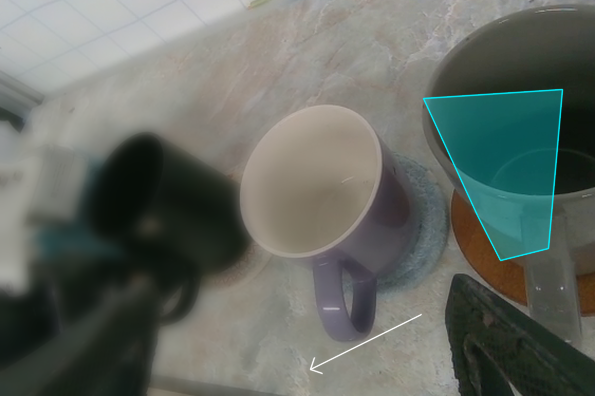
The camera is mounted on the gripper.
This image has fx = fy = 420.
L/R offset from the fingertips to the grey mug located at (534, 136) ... Right by 0.125 m
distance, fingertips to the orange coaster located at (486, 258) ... 0.174 m
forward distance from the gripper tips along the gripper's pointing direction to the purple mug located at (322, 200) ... 0.180 m
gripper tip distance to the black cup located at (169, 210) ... 0.187 m
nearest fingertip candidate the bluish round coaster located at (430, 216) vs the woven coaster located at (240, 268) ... The bluish round coaster
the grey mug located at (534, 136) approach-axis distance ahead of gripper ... 0.133 m
